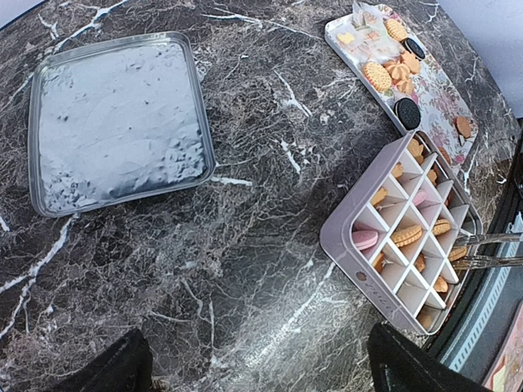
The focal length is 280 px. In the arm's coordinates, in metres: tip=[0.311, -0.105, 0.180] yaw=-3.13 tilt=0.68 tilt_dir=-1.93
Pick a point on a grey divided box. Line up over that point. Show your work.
Grey divided box: at (411, 289)
Going straight down, the gripper lands at: (209, 292)
Offset right in the picture ≈ 0.223 m
Offset up in the picture ≈ -0.016 m
Picture right, in the arm's axes = (cos(yaw), sin(yaw)) = (cos(-3.13), sin(-3.13)) = (-1.000, -0.012)
Picture up, in the arm's axes = (-sin(yaw), cos(yaw)) = (0.012, -1.000)
Move = offset right × picture right + offset up × picture up = 0.223 × (-1.000, -0.012) + (-0.016) × (0.012, -1.000) = (-0.223, 0.013) m
Target = tip + move = (0.311, -0.105) + (-0.223, 0.013) = (0.088, -0.092) m
Length of the move = √((-0.223)² + 0.013²) = 0.223 m
Already lined up (within 0.02 m)? 0.223 ≥ 0.02, so no
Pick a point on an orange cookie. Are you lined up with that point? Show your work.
Orange cookie: at (373, 71)
Going straight down, the gripper lands at: (209, 292)
Offset right in the picture ≈ 0.210 m
Offset up in the picture ≈ 0.271 m
Picture right, in the arm's axes = (cos(yaw), sin(yaw)) = (cos(-3.13), sin(-3.13)) = (-1.000, -0.012)
Picture up, in the arm's axes = (-sin(yaw), cos(yaw)) = (0.012, -1.000)
Move = offset right × picture right + offset up × picture up = 0.210 × (-1.000, -0.012) + 0.271 × (0.012, -1.000) = (-0.207, -0.274) m
Target = tip + move = (0.311, -0.105) + (-0.207, -0.274) = (0.104, -0.379) m
Length of the move = √((-0.207)² + (-0.274)²) = 0.343 m
Lined up (within 0.02 m)? 0.343 ≥ 0.02, so no
